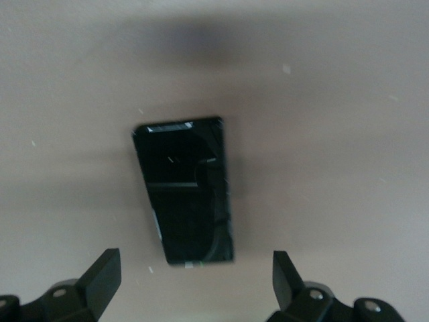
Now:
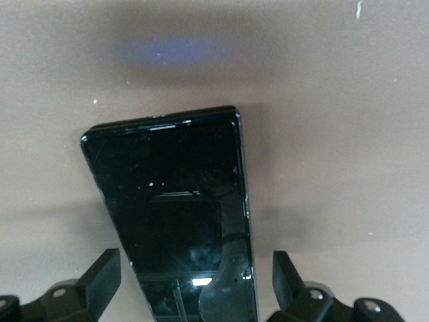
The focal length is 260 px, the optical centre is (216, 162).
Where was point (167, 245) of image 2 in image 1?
[177, 200]
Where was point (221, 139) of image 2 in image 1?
[211, 135]
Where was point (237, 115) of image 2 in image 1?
[221, 121]
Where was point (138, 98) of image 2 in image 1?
[164, 111]
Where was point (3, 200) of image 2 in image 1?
[77, 171]
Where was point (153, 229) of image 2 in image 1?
[170, 189]
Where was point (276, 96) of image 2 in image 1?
[243, 111]
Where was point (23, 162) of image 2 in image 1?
[93, 146]
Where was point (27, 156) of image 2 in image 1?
[96, 143]
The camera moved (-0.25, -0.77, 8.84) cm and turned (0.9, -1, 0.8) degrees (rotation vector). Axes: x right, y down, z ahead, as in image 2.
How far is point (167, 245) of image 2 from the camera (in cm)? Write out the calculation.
In image 1: (177, 200)
Lens distortion: small
Corrected for the turn = (177, 200) rotated by (-0.9, 1, -0.8) degrees = (182, 205)
Shift in y = 205 - 245 = -40 px
Pixels from centre = 205 - 162 = 43 px
Depth = (focal length * move down - pixels from centre * move ahead) / shift = (260 * (-0.77) - 43 * 8.84) / (-40) = (-200.2 - 380.12) / (-40) = -580.32 / (-40) = 14.5 cm
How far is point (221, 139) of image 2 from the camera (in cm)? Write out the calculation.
In image 1: (211, 135)
Lens distortion: small
Corrected for the turn = (211, 135) rotated by (-0.9, 1, -0.8) degrees = (215, 139)
Shift in x = 215 - 221 = -6 px, too small to triangulate
Depth ~ 11.4 cm
